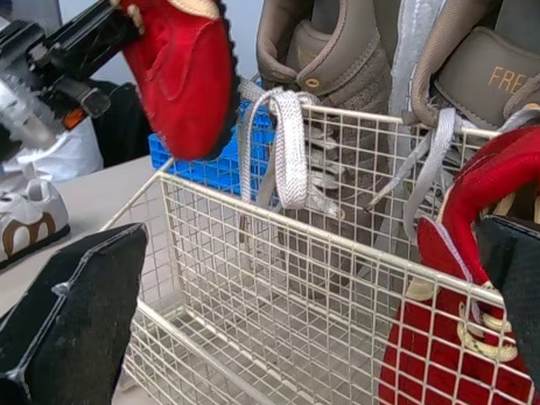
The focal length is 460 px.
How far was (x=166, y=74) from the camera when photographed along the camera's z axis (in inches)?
9.76

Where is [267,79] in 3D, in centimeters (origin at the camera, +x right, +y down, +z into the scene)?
(-0.2, -7.8, 28.8)

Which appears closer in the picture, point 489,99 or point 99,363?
point 99,363

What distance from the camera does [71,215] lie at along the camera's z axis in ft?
1.923

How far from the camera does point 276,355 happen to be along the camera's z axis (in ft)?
1.068

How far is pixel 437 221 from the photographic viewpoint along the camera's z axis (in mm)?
185

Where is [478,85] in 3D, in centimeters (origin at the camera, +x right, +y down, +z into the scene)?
(9.9, -5.6, 21.3)

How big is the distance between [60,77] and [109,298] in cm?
19.8

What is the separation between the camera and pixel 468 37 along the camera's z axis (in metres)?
0.210

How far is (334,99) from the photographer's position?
0.898 ft

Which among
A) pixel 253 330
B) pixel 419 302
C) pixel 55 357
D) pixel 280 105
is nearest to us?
pixel 55 357

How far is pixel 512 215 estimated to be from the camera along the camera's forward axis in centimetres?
16.3

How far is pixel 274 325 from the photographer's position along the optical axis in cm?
36.0

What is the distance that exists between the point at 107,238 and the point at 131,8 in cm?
19.3

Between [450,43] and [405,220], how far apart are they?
8.9cm

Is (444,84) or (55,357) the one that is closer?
(55,357)

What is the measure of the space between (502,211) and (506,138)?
3.1 cm

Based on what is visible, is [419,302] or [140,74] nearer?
[419,302]

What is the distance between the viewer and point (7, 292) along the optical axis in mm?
440

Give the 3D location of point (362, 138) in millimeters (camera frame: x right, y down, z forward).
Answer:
(55, -39, 273)

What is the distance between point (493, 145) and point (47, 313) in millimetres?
167

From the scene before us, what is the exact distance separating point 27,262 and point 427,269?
45.0cm

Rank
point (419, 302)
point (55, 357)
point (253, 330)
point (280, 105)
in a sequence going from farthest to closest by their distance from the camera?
point (253, 330), point (280, 105), point (419, 302), point (55, 357)
